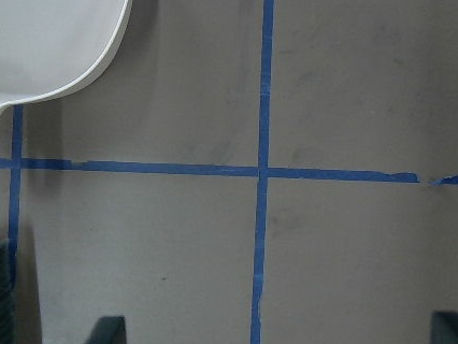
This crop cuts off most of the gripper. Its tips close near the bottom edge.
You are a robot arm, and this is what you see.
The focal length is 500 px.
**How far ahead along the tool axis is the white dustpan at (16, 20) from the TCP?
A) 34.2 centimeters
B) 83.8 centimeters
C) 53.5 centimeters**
A) 34.2 centimeters

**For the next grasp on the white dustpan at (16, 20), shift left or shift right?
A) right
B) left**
B) left

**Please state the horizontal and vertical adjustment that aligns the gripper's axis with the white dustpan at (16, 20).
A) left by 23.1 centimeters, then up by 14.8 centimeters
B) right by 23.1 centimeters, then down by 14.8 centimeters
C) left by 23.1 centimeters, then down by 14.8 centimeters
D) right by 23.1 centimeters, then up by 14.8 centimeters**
A) left by 23.1 centimeters, then up by 14.8 centimeters

